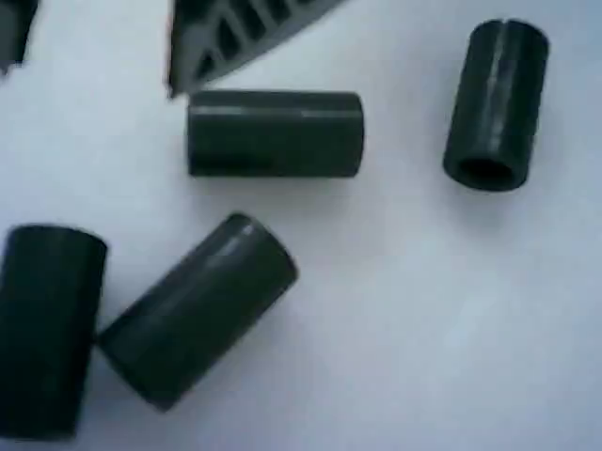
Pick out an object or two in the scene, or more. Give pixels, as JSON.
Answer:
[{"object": "sleeve", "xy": [275, 132]}]

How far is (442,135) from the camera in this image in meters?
0.206
